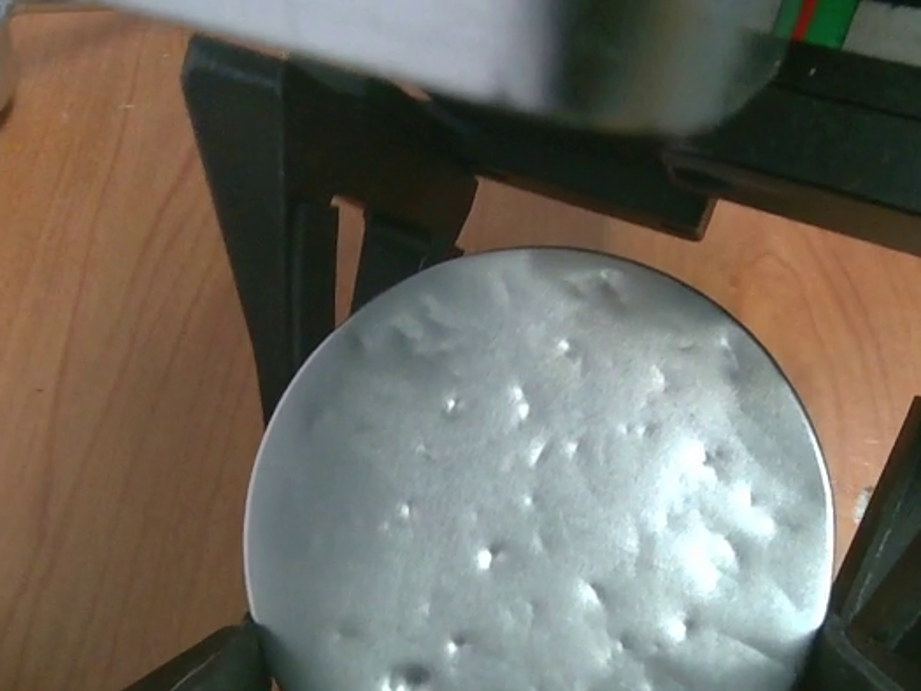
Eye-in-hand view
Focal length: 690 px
<question>How far must the fingertips go to be at the round silver lid at (541,500)? Tell me briefly.</question>
<answer>2.4 cm.</answer>
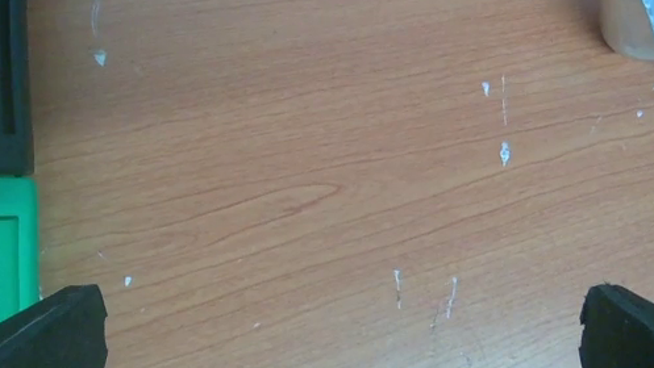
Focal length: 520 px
<question>How far must the fingertips go to be at the silver metal scoop at (632,21)? Tell me briefly.</question>
<answer>26.7 cm.</answer>
